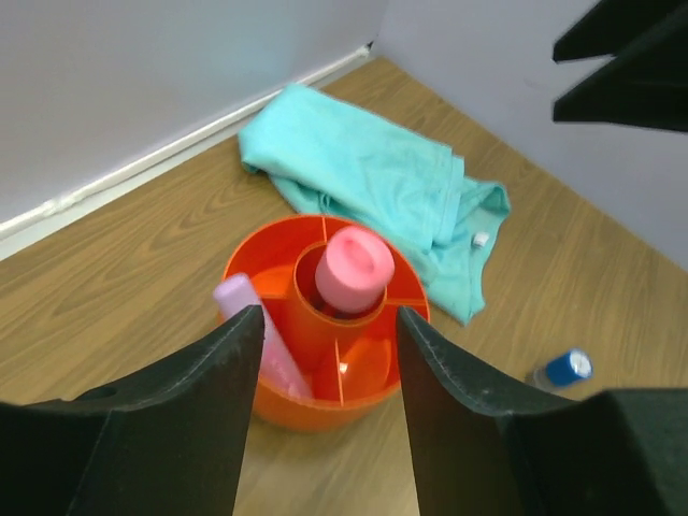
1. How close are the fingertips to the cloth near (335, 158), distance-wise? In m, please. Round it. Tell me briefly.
Distance is 0.36 metres.
